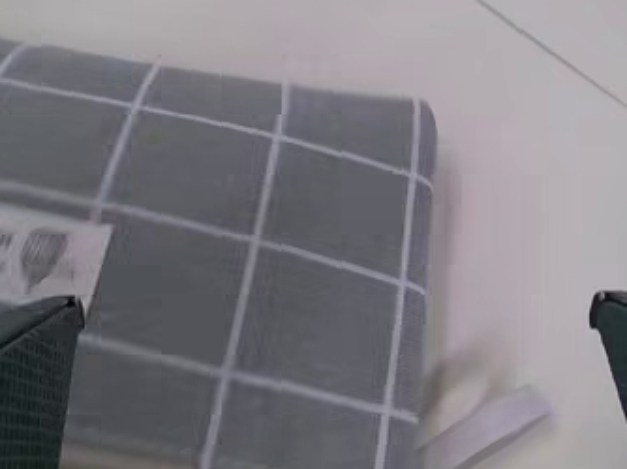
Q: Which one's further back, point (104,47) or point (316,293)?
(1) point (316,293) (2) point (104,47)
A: (2)
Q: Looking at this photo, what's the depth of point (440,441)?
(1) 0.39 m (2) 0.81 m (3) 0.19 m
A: (3)
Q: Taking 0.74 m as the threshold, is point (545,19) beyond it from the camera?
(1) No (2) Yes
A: (1)
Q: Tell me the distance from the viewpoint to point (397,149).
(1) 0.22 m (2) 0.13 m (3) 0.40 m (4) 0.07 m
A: (1)
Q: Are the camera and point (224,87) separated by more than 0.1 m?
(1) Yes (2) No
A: (1)
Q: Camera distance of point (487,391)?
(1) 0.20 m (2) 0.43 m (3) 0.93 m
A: (1)
